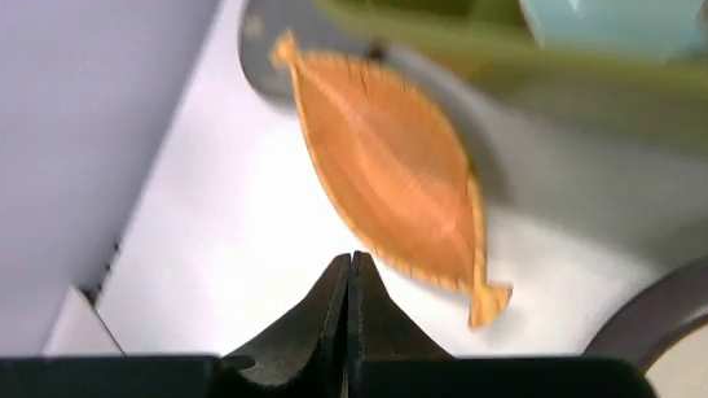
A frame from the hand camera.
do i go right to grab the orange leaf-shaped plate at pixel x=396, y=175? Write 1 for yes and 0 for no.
1
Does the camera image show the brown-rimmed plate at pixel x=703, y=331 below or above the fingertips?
Below.
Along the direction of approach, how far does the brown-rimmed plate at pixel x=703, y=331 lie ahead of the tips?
~1.0 in.
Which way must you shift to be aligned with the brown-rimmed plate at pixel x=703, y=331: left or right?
Right.
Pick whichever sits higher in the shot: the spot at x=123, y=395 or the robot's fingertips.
The robot's fingertips.
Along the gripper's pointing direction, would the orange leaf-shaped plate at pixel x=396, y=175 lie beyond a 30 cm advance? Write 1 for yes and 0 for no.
0
